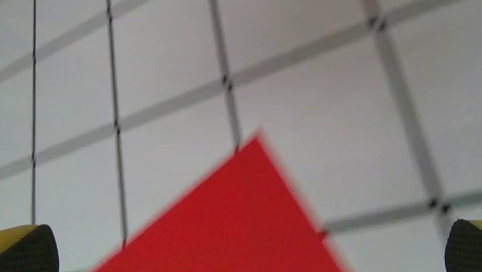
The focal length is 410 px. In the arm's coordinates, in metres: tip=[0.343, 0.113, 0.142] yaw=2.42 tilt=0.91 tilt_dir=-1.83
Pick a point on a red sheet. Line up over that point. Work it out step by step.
Red sheet: at (223, 255)
Spot straight below the gripper: (382, 234)
Error right in the image: about -0.093 m
Error up in the image: about -0.011 m
Image right, in the arm's axes = (cos(yaw), sin(yaw)) = (cos(2.42), sin(2.42)) = (-0.751, 0.661)
Image up, in the arm's axes = (-sin(yaw), cos(yaw)) = (-0.661, -0.751)
Move = error right * image right + error up * image up = -0.093 * (-0.751, 0.661) + (-0.011) * (-0.661, -0.751) = (0.077, -0.053) m
New position = tip + move = (0.343, 0.113) + (0.077, -0.053) = (0.420, 0.060) m
Distance to move = sqrt(0.077^2 + (-0.053)^2) = 0.093 m
Lined up to begin with (within 0.02 m)? 0.093 >= 0.02, so no
